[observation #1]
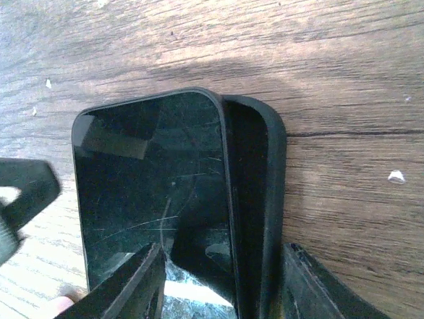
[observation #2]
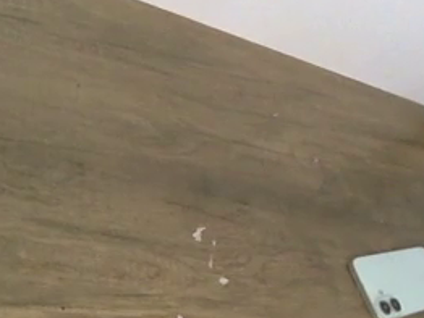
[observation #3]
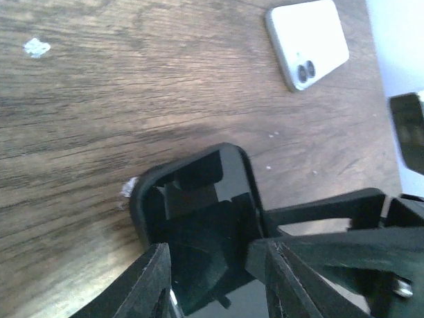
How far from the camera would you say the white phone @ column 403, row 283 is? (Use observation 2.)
67.1 cm
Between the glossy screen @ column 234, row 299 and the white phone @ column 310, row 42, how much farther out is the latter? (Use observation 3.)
11.2 cm
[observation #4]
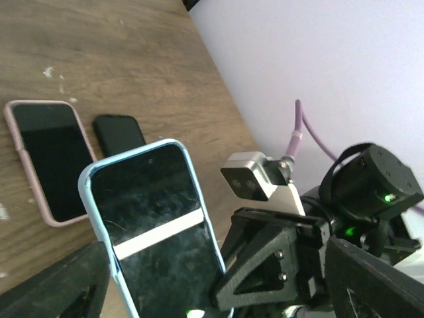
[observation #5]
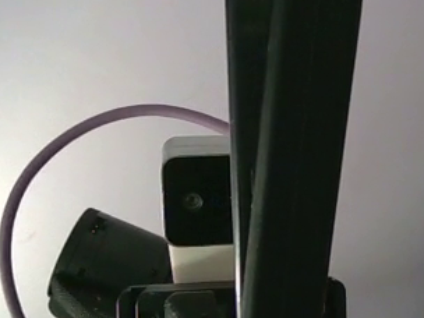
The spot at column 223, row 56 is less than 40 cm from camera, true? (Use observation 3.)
yes
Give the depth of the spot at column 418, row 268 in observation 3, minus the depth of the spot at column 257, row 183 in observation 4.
-12.7 cm
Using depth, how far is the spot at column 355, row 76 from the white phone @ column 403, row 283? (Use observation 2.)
32.8 cm
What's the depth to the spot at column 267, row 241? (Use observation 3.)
13.0 cm
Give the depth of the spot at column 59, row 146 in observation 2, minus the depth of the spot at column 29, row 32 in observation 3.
40.3 cm
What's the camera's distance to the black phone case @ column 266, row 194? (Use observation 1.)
8.8 cm
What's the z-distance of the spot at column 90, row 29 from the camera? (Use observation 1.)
14.8 cm
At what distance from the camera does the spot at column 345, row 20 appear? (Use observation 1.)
8.5 cm
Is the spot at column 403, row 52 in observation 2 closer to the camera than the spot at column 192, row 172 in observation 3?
no
